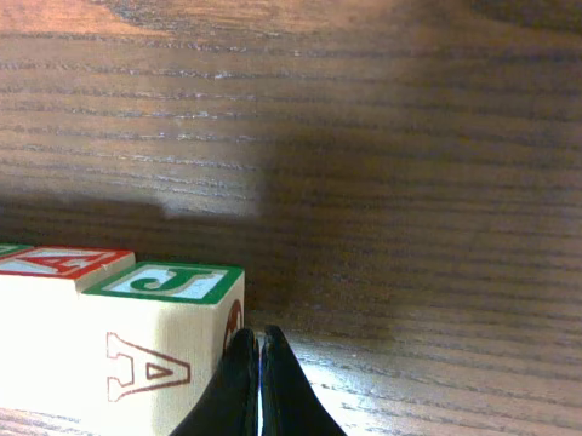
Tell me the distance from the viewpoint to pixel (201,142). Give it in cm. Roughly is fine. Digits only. 10
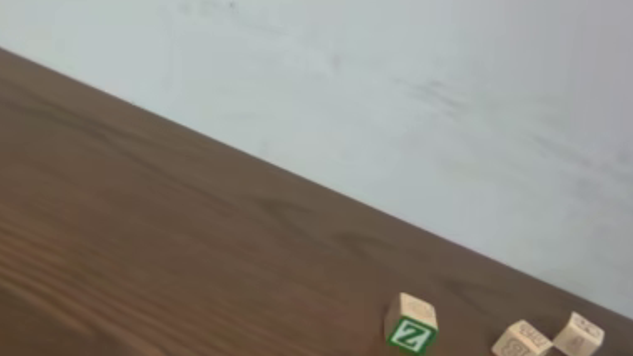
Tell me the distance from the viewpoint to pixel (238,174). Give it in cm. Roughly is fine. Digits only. 57
